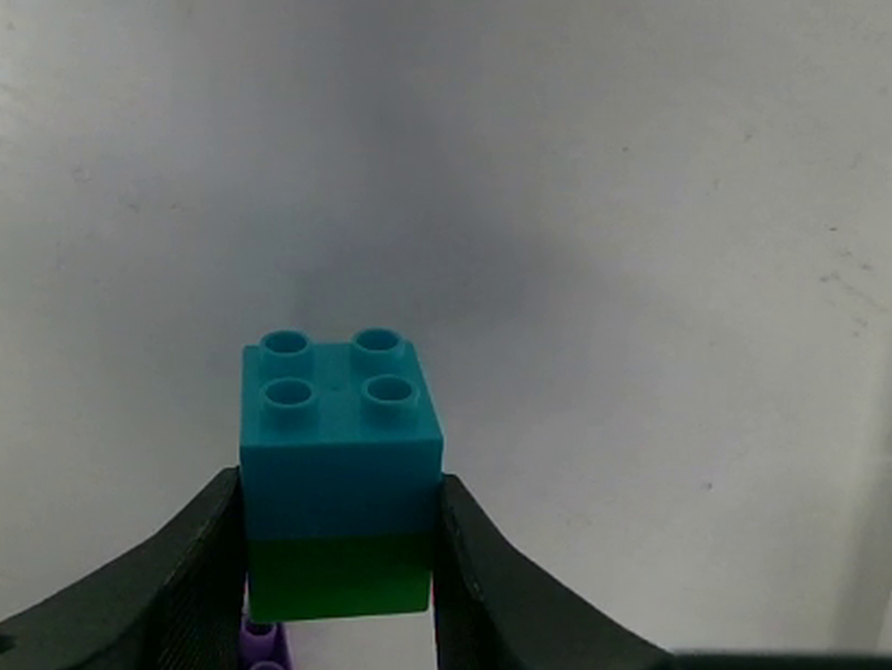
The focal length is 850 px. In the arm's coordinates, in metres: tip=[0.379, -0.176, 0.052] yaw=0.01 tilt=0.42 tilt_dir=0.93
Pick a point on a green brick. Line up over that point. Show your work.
Green brick: at (303, 579)
Spot straight below the gripper: (341, 485)
Gap right in the picture ≈ -0.009 m
Gap up in the picture ≈ -0.010 m
Picture right, in the arm's axes = (cos(yaw), sin(yaw)) = (cos(0.01), sin(0.01)) = (1.000, 0.010)
Picture up, in the arm's axes = (-sin(yaw), cos(yaw)) = (-0.010, 1.000)
Move = gap right · picture right + gap up · picture up = -0.009 · (1.000, 0.010) + (-0.010) · (-0.010, 1.000) = (-0.009, -0.010) m
New position = tip + move = (0.379, -0.176) + (-0.009, -0.010) = (0.370, -0.186) m
Distance to move = √((-0.009)² + (-0.010)²) = 0.013 m
Lined up before moving (within 0.02 m)? 0.013 < 0.02, so yes
